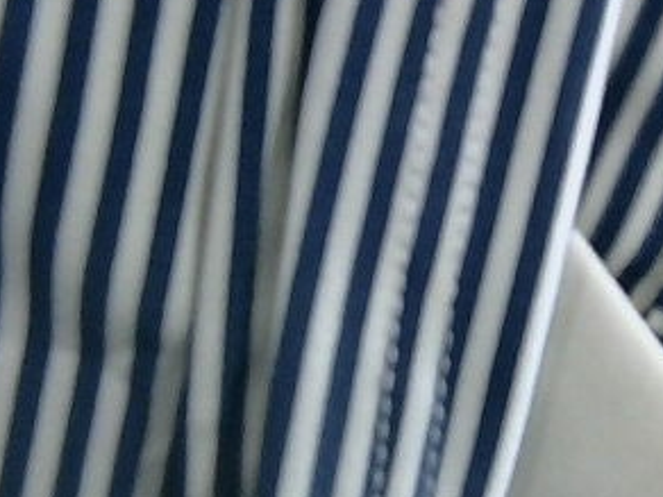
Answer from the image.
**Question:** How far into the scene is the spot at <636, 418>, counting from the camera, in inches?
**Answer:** Approximately 5.5 in.

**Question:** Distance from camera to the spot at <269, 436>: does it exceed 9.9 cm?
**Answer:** yes

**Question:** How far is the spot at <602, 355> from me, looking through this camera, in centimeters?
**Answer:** Looks like 14.0 cm.

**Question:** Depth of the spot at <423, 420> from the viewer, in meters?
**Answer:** It's roughly 0.135 m from the lens.

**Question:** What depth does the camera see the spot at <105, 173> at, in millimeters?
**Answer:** Approximately 133 mm.

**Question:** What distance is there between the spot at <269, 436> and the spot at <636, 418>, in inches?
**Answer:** About 2.0 in, straight-line.

